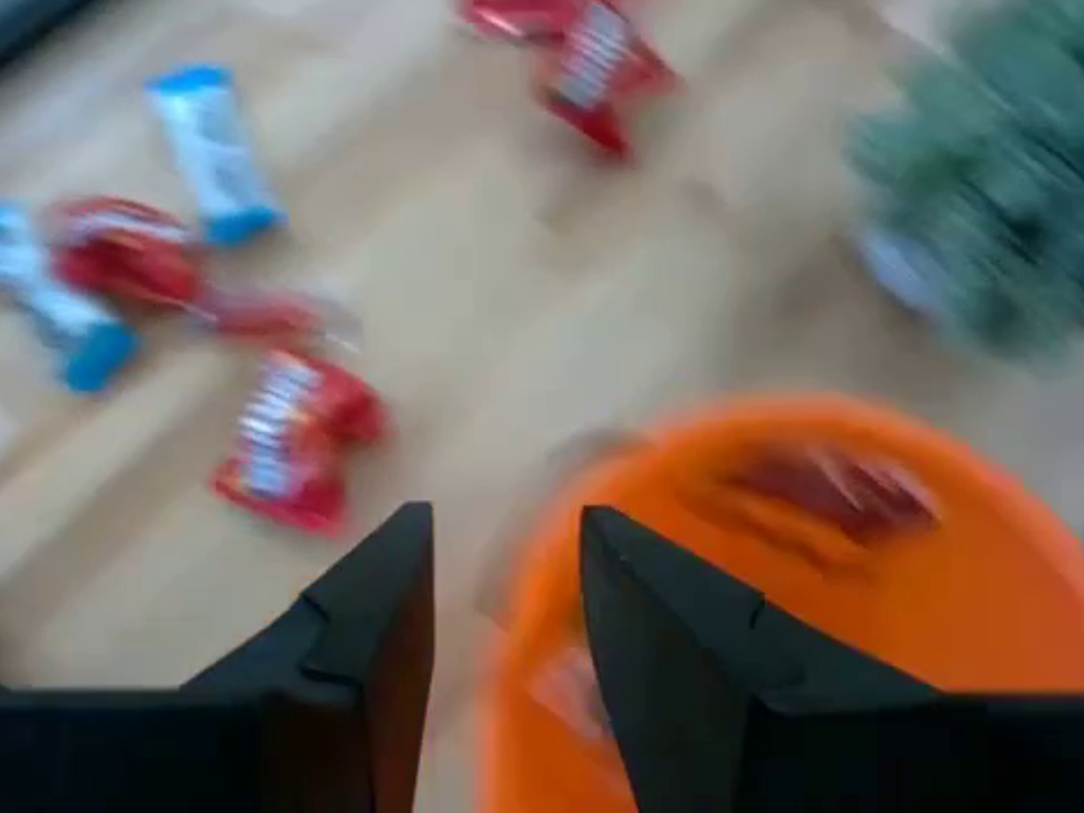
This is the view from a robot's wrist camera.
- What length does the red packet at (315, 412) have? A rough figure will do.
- The longest visible dimension of the red packet at (315, 412) is 7 cm.
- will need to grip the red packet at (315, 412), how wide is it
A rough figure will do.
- The red packet at (315, 412) measures 5 cm across.
